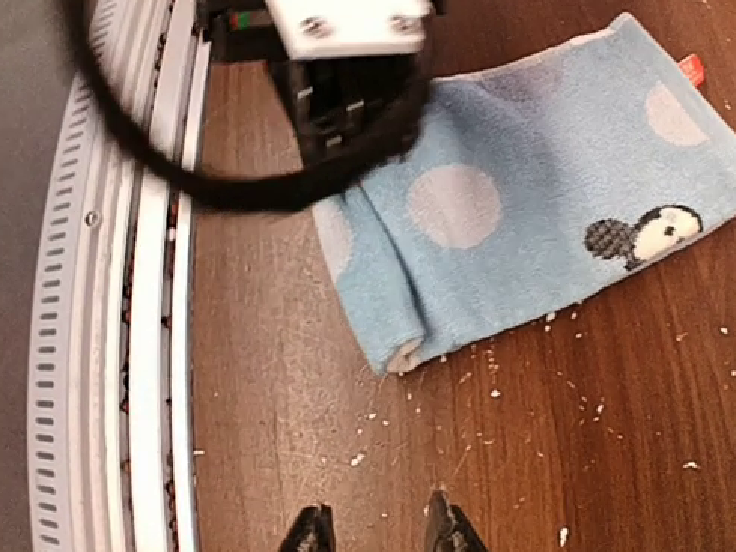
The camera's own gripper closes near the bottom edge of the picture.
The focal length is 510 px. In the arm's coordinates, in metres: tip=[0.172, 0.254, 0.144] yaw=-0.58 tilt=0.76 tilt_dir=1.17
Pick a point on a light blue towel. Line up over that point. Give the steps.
Light blue towel: pixel (569, 164)
Going straight down, the gripper lands at: (428, 470)
Offset right in the image ~ 0.080 m
Offset up in the image ~ 0.143 m
Image right, in the arm's axes = (cos(yaw), sin(yaw)) = (cos(-0.58), sin(-0.58)) = (0.836, -0.548)
Image up, in the arm's axes = (-sin(yaw), cos(yaw)) = (0.548, 0.836)
Move = offset right * image right + offset up * image up = 0.080 * (0.836, -0.548) + 0.143 * (0.548, 0.836) = (0.145, 0.076) m
Goal = tip + move = (0.172, 0.254) + (0.145, 0.076) = (0.317, 0.330) m
Length of the move = sqrt(0.145**2 + 0.076**2) = 0.164 m
Already lined up (within 0.02 m)? 0.164 >= 0.02, so no
